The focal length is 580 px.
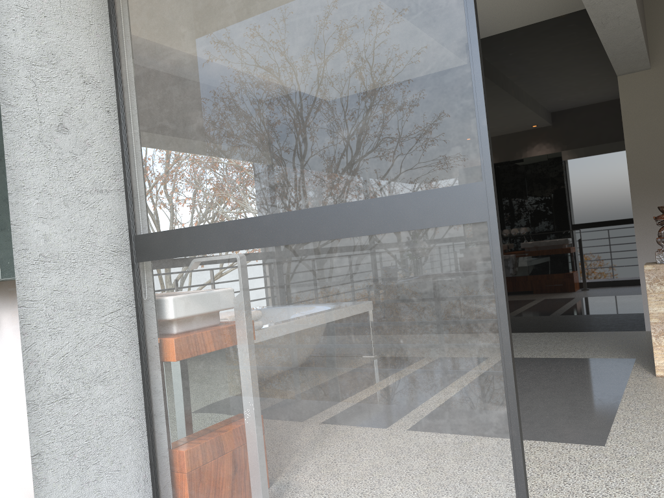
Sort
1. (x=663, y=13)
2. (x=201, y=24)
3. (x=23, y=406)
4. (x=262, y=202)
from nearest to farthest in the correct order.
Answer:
(x=23, y=406), (x=201, y=24), (x=663, y=13), (x=262, y=202)

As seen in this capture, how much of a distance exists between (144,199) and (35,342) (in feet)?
5.92

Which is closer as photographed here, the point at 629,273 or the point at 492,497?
the point at 492,497

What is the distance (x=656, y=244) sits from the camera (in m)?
5.10

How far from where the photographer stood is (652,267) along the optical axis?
3.56 metres

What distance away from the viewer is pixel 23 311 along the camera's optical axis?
1.65 m

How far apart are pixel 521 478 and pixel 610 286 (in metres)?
4.53

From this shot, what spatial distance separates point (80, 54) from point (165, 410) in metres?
1.46

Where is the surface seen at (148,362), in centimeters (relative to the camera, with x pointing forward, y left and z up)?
(268, 85, -55)

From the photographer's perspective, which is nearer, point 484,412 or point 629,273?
point 484,412

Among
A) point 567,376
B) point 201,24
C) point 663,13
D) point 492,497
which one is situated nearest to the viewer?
point 492,497

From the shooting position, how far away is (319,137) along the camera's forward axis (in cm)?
309

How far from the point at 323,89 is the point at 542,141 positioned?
9.66 ft

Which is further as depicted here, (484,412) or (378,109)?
(378,109)

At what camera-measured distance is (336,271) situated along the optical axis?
1.36 meters

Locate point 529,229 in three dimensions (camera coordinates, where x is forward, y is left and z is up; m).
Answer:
(5.66, -1.94, 0.14)

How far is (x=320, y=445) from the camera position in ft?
7.49

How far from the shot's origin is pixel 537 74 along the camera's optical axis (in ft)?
18.3

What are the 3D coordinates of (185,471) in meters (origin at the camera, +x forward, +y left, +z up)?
(2.42, 0.62, -0.96)

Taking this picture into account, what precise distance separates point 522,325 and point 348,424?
4.08 meters

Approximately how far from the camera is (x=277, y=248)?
2.07 m

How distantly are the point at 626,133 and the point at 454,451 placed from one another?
3.78 metres

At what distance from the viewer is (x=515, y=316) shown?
576cm
